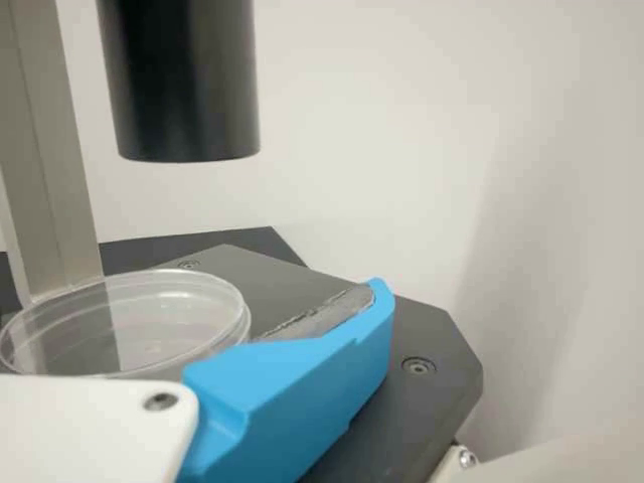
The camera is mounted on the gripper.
Q: For this image, determine the depth of pixel <81, 72>. I need it in mm.
A: Approx. 719 mm
Q: Checking: how far is pixel <218, 33> from my camera right now? I need it in mm.
A: Approx. 117 mm
Q: Please compute the straight-line distance between pixel <81, 72> and pixel <136, 35>. I need it in mm.
A: Approx. 729 mm
